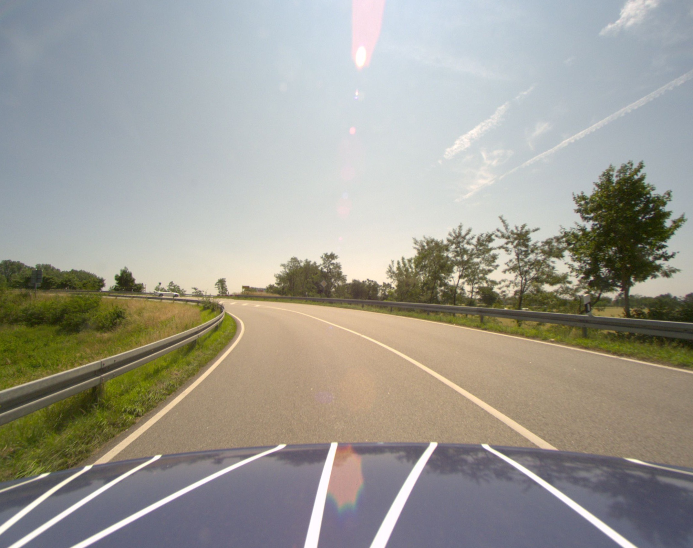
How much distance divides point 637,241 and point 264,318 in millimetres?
17059

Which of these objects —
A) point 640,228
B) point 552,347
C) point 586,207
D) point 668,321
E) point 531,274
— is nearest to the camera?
point 552,347

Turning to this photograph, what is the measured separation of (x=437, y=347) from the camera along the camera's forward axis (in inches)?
322

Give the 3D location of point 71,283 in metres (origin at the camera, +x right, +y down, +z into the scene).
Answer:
(-74.12, 2.66, 75.90)

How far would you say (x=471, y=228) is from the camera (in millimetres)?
19521

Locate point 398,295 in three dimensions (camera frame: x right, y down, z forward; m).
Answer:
(5.22, 2.28, 30.60)

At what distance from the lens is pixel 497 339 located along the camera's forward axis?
30.0 ft

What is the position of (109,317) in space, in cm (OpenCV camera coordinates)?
(-2621, 486, 3106)

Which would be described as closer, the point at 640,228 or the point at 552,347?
the point at 552,347

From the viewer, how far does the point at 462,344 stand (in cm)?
841

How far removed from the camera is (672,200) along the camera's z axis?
10.2m

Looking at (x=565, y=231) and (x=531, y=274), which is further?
(x=531, y=274)

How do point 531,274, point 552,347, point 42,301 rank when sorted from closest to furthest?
point 552,347, point 531,274, point 42,301

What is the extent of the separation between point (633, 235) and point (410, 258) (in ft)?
64.8

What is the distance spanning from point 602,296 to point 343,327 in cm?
1054

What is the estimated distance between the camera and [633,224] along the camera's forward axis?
423 inches

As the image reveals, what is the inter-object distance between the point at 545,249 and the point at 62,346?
123 ft

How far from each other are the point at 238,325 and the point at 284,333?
4.49m

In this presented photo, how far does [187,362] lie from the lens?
6.60 m

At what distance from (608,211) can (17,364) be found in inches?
1378

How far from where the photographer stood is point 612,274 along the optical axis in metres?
11.8

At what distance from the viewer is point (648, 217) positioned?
10.3 m

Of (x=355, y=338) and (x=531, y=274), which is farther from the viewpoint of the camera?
(x=531, y=274)
